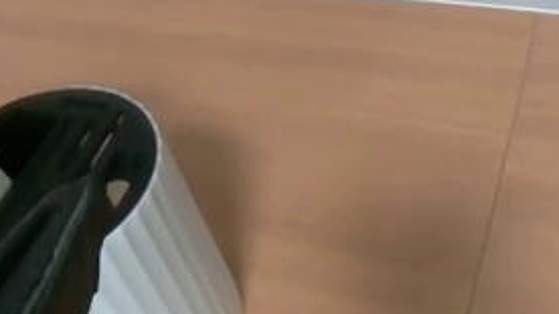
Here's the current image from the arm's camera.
### Would you say the table located at <375, 136> lies more than 400 mm from where the camera is? Return a boolean.
True

### What's the front-to-back distance from the surface at <57, 264> to the surface at <197, 116>, relative to the camera, in millimeters? Digits only.
590

### Report the point-to-point distance between the surface at <197, 116> and the table located at <375, 136>. [millimeters] Digits only.
187

